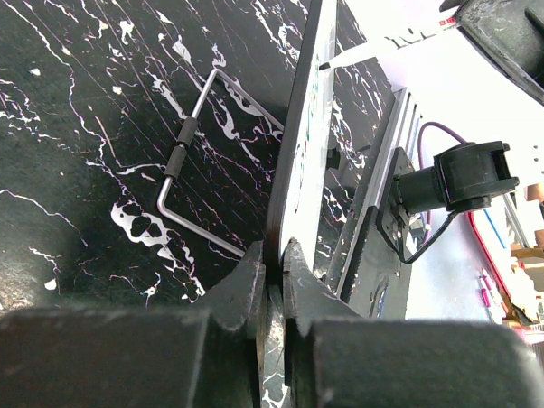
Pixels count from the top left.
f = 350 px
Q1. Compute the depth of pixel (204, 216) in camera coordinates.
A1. 27.4 cm.

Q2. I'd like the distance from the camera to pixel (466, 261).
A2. 73.6 cm.

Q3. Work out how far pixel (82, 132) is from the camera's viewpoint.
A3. 22.2 cm.

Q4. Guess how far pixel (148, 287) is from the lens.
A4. 22.8 cm.

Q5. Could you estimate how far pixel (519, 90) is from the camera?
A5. 67.3 cm.

